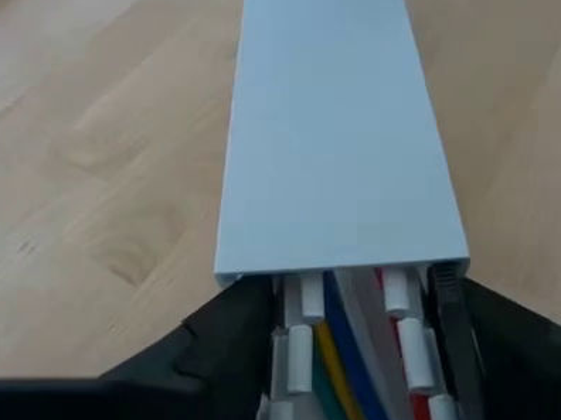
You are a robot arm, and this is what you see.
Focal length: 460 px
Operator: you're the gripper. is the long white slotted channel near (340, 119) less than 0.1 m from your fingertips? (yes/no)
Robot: Yes
